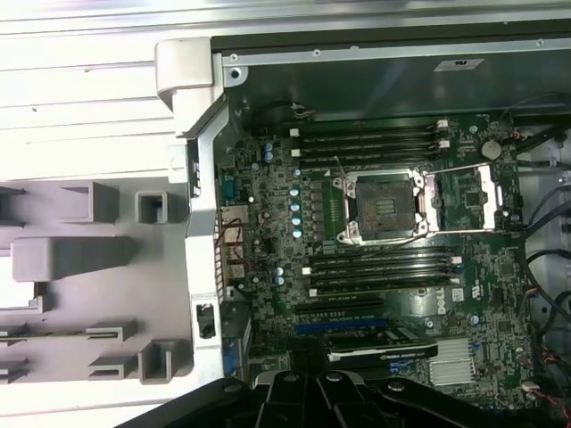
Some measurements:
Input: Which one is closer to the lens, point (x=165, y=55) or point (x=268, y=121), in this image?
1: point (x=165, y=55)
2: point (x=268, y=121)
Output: 1
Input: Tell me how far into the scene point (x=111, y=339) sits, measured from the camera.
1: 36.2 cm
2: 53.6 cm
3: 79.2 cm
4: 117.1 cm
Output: 1
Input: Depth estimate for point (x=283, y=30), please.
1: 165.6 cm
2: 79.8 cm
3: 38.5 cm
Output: 3
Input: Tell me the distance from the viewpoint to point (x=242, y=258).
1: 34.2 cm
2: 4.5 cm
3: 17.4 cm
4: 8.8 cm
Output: 1
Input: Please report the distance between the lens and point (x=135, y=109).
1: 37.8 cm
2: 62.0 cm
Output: 1
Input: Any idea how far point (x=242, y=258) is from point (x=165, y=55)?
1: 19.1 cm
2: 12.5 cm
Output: 1
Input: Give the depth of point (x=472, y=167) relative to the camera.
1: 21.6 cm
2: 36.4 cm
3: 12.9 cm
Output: 2
